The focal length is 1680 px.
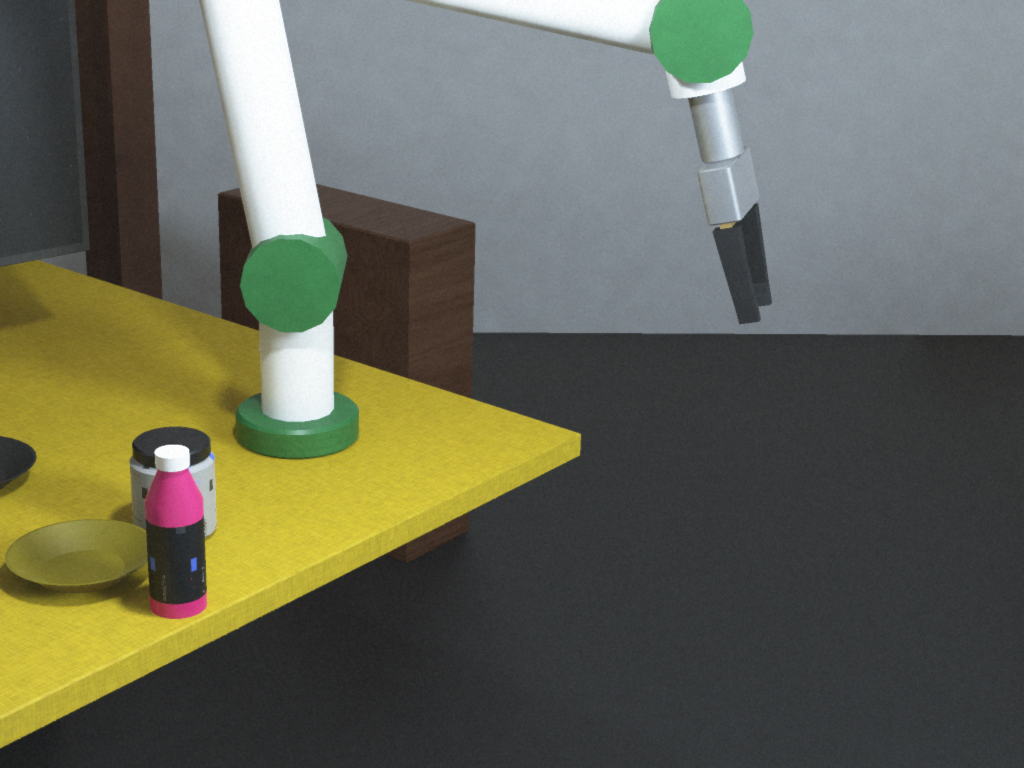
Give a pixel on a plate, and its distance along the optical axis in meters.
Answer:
(79, 554), 1.626 meters

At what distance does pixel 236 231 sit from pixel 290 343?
1598 mm

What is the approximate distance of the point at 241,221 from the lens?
132.73 inches

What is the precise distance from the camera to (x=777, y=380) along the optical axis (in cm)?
438.1

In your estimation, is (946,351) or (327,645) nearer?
(327,645)

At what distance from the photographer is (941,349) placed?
15.254 feet

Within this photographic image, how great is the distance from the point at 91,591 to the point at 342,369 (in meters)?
0.634

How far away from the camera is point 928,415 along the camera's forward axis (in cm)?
418.2

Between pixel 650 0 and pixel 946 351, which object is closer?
pixel 650 0

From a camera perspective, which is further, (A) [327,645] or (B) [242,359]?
(A) [327,645]

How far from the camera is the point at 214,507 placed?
167.4 cm

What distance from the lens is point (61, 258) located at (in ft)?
14.767

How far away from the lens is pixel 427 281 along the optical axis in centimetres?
317.2

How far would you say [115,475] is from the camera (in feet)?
5.939

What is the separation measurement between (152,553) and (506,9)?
2.193 feet

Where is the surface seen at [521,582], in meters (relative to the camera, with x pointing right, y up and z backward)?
(0.019, -0.388, -3.284)

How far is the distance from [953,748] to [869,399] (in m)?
1.603

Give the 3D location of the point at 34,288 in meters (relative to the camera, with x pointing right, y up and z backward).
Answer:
(-0.683, 0.137, -2.402)
